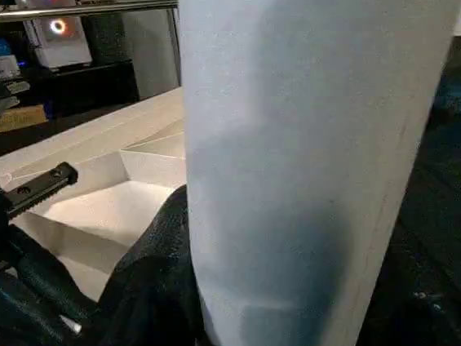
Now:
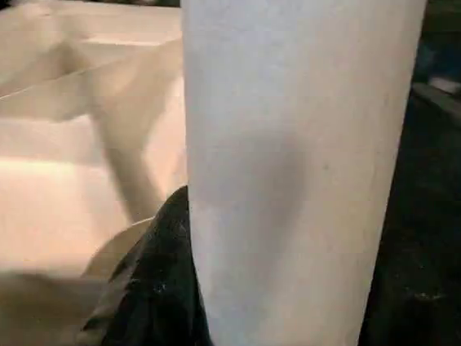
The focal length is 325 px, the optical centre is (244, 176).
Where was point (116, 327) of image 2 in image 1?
on the gripper
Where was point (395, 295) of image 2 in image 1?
on the gripper
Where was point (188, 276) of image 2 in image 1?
on the gripper
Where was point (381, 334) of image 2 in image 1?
on the gripper
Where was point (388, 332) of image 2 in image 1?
on the gripper
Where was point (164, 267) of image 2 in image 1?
on the gripper
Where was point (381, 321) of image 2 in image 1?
on the gripper
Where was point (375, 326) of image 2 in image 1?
on the gripper
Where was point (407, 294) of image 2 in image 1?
on the gripper
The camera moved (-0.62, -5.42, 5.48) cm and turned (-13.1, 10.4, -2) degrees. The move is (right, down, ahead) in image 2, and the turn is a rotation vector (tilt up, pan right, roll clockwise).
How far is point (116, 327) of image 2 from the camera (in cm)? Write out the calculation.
Same point in image 1: it moves with the camera, so can't triangulate
Depth by eye ≈ 5.4 cm
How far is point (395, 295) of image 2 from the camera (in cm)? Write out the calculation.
Same point in image 1: it moves with the camera, so can't triangulate
Depth by eye ≈ 6.4 cm
